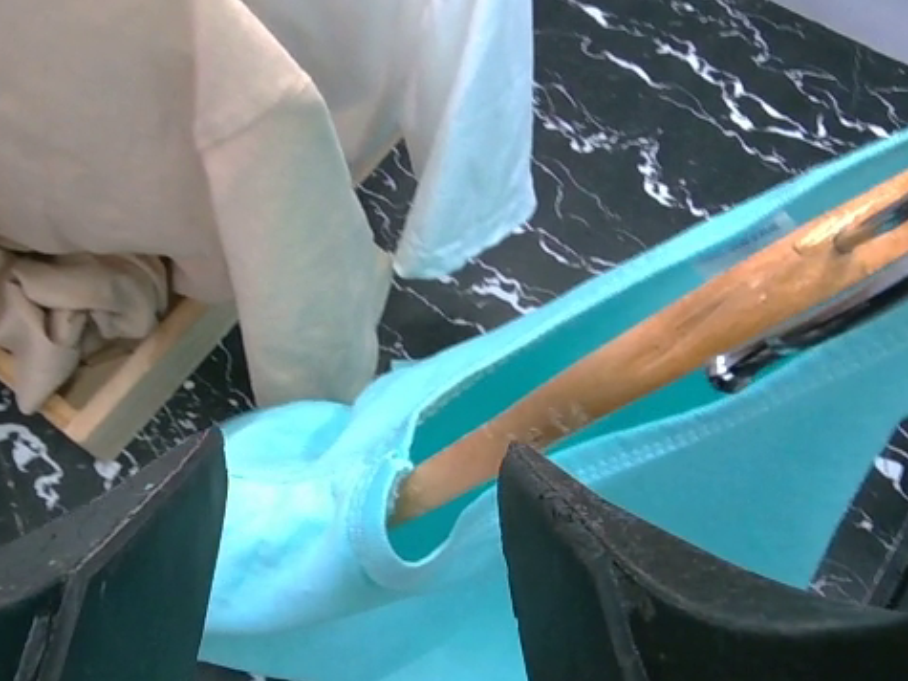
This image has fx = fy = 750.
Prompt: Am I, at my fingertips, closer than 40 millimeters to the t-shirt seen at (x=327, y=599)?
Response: no

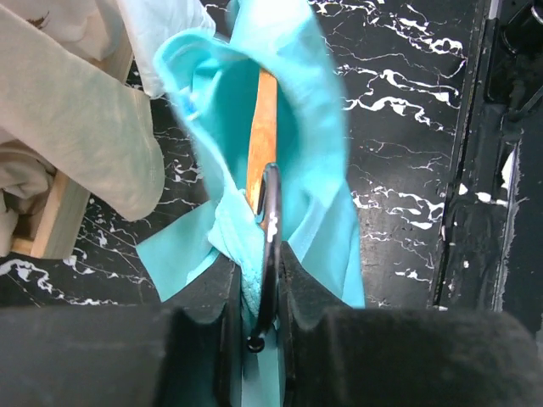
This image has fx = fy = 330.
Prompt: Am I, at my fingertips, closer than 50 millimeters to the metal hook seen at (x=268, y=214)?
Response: yes

